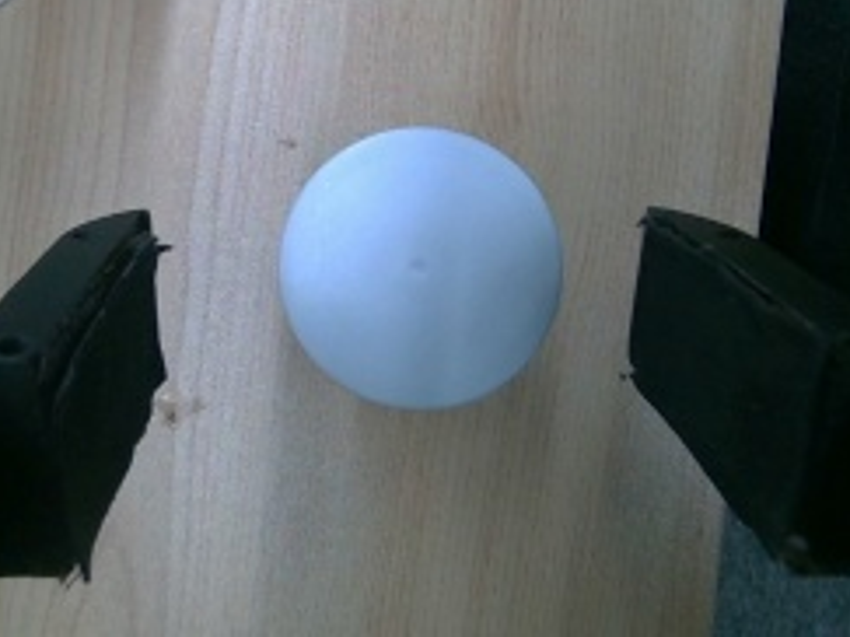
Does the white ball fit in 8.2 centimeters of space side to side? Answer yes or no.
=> yes
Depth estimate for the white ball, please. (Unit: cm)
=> 11.0
